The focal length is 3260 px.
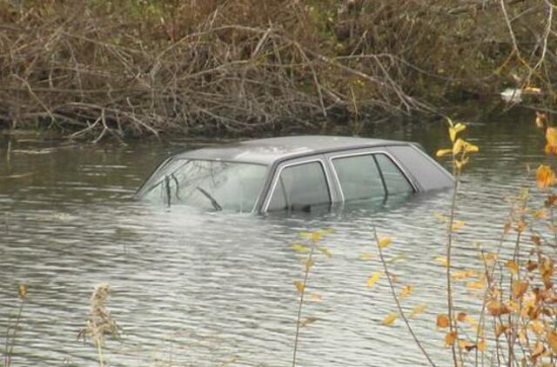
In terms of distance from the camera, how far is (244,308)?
24.9 meters

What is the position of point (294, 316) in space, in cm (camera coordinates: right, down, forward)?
(12, 99, 2427)

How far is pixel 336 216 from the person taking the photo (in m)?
34.0

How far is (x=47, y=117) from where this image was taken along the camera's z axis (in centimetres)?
5410

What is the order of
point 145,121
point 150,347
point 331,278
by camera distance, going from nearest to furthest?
1. point 150,347
2. point 331,278
3. point 145,121

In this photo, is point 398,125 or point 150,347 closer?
point 150,347

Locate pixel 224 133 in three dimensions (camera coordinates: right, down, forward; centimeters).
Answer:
(-91, -84, 5455)

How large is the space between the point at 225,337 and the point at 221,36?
34.7m

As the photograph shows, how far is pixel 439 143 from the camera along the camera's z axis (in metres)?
52.4

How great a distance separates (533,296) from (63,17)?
37546 mm

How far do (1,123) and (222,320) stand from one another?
30.0 metres

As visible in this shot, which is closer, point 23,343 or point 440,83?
point 23,343

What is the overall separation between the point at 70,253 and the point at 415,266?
3333 mm

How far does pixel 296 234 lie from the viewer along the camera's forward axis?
31.8 meters

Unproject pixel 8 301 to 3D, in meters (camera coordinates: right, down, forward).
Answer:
(-2.11, 0.92, 25.49)

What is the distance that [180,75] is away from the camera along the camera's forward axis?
54340 mm

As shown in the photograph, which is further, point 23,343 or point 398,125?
point 398,125

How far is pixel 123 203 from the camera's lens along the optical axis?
119 feet

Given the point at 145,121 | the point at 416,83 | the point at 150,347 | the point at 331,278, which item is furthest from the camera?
the point at 416,83

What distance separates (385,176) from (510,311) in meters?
21.8

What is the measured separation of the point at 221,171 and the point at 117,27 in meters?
20.1

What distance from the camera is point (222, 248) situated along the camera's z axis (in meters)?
30.2

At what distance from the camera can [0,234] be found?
32378 millimetres
